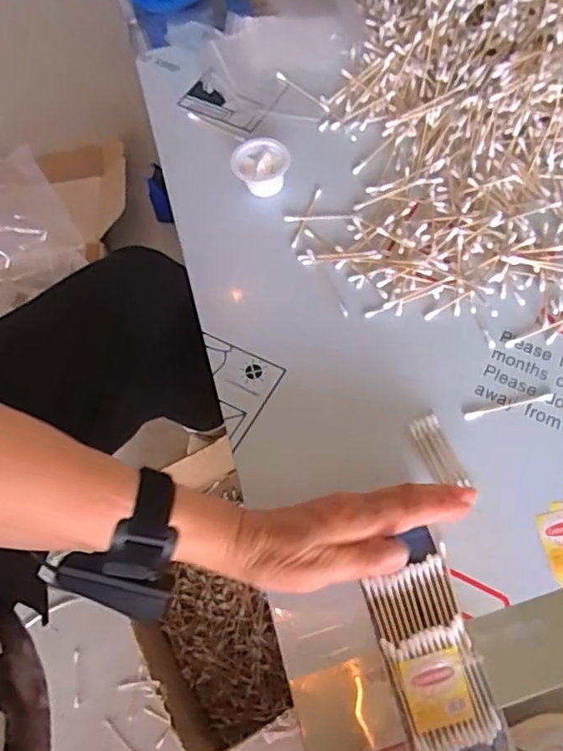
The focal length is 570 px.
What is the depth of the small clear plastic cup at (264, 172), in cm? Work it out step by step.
Edge pixels: (260, 137), (260, 198)
Physical size ≈ 5.8 cm
Apparent size = 198 − 137 = 61 px
Distance from the camera = focal length × physical size ÷ apparent size = 570 × 5.8 ÷ 61 = 54.2 cm
